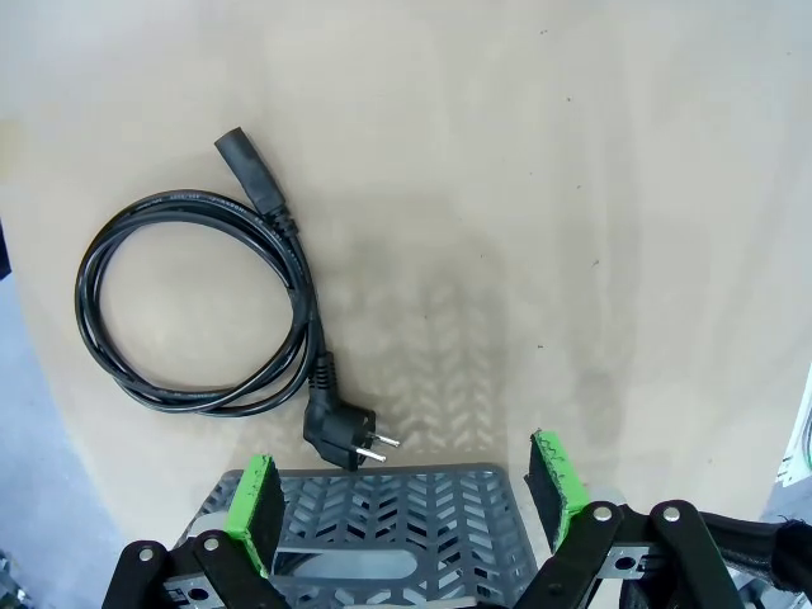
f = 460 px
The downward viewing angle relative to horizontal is 72 deg.
